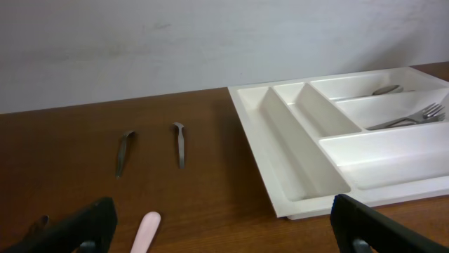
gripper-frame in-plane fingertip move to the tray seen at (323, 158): right 5 inches; down 4 inches
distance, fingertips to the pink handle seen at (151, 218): 9 inches
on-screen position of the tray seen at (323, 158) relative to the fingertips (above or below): above
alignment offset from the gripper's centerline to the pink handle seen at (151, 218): left 4 inches; down 6 inches
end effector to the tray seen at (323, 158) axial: 7 inches
